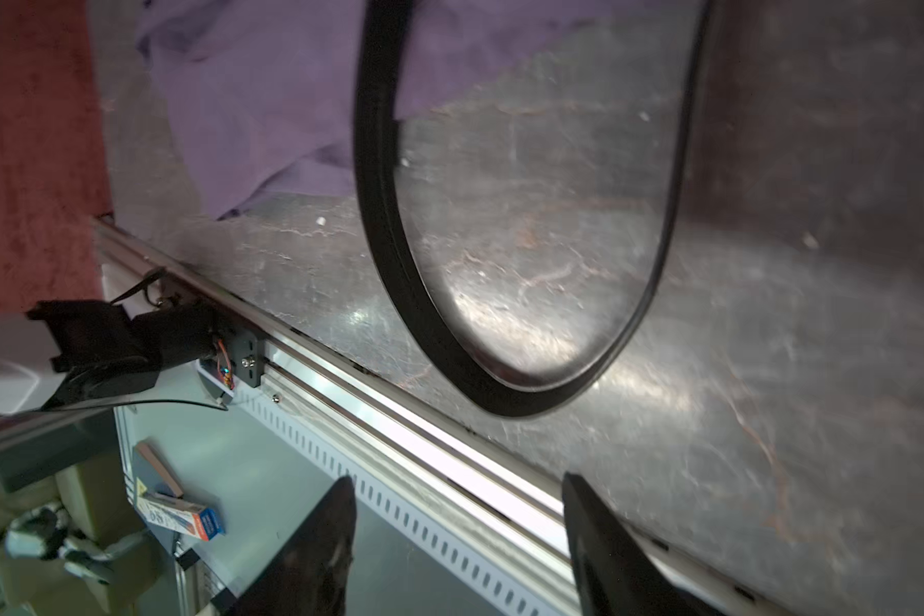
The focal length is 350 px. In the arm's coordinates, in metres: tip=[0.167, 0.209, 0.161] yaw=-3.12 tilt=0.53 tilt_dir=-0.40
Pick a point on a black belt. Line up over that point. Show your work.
Black belt: pixel (509, 401)
Going straight down, the gripper lands at: (570, 333)
Offset right in the picture ≈ -0.037 m
Offset up in the picture ≈ -0.054 m
Picture right, in the arm's axes = (cos(yaw), sin(yaw)) = (cos(-3.12), sin(-3.12)) = (-1.000, -0.022)
Picture up, in the arm's axes = (-sin(yaw), cos(yaw)) = (0.022, -1.000)
Move = offset right · picture right + offset up · picture up = -0.037 · (-1.000, -0.022) + (-0.054) · (0.022, -1.000) = (0.036, 0.055) m
Target = tip + move = (0.167, 0.209) + (0.036, 0.055) = (0.203, 0.264) m
Length of the move = √(0.036² + 0.055²) = 0.066 m
Lined up to begin with (within 0.02 m)? 0.066 ≥ 0.02, so no
